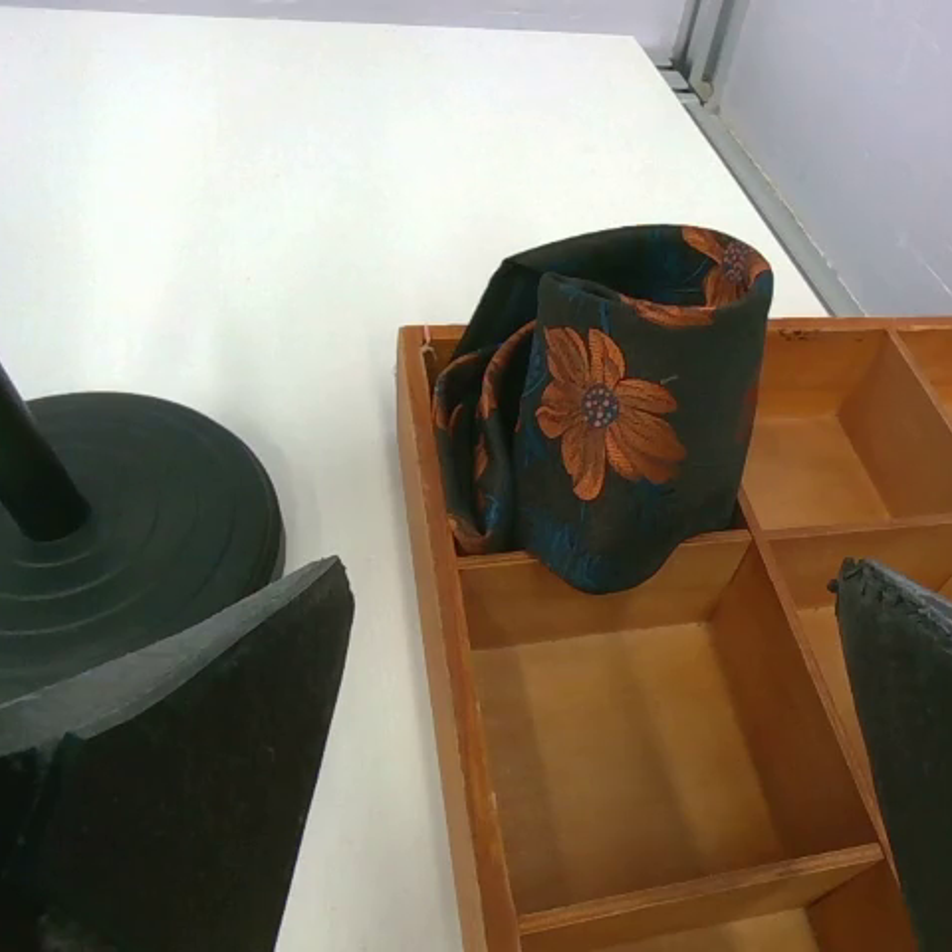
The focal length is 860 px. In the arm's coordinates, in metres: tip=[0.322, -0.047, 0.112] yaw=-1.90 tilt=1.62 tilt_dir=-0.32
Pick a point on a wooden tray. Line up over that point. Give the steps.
Wooden tray: at (453, 655)
Where the gripper would land: (525, 793)
Gap right in the picture ≈ -0.022 m
Gap up in the picture ≈ 0.012 m
Picture right, in the arm's axes = (cos(yaw), sin(yaw)) = (cos(-1.90), sin(-1.90)) = (-0.323, -0.946)
Picture up, in the arm's axes = (-sin(yaw), cos(yaw)) = (0.946, -0.323)
Move = gap right × picture right + gap up × picture up = -0.022 × (-0.323, -0.946) + 0.012 × (0.946, -0.323) = (0.018, 0.017) m
New position = tip + move = (0.322, -0.047) + (0.018, 0.017) = (0.340, -0.030) m
Distance to move = √(0.018² + 0.017²) = 0.025 m
Lined up to begin with (within 0.02 m)? 0.025 ≥ 0.02, so no
